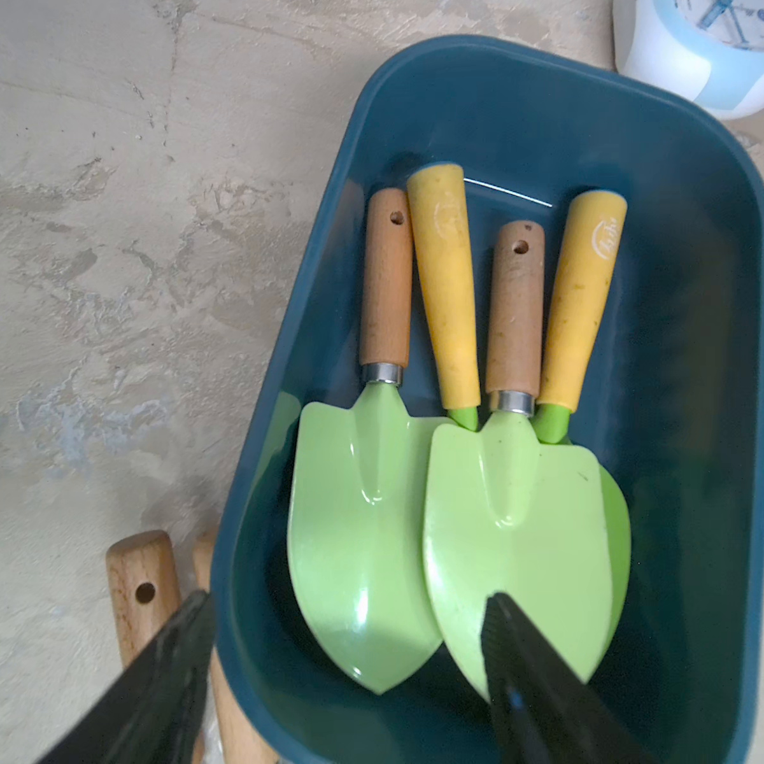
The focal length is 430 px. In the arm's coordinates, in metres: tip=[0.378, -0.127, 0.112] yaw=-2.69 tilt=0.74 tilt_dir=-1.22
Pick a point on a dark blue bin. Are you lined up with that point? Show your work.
Dark blue bin: at (550, 128)
Spot straight below the gripper: (344, 570)
Gap right in the image ≈ 0.092 m
Gap up in the image ≈ 0.173 m
Image right, in the arm's axes = (cos(yaw), sin(yaw)) = (cos(-2.69), sin(-2.69)) = (-0.900, -0.436)
Image up, in the arm's axes = (-sin(yaw), cos(yaw)) = (0.436, -0.900)
Move = gap right × image right + gap up × image up = 0.092 × (-0.900, -0.436) + 0.173 × (0.436, -0.900) = (-0.007, -0.196) m
New position = tip + move = (0.378, -0.127) + (-0.007, -0.196) = (0.371, -0.323) m
Distance to move = √((-0.007)² + (-0.196)²) = 0.196 m
Lined up (within 0.02 m)? 0.196 ≥ 0.02, so no
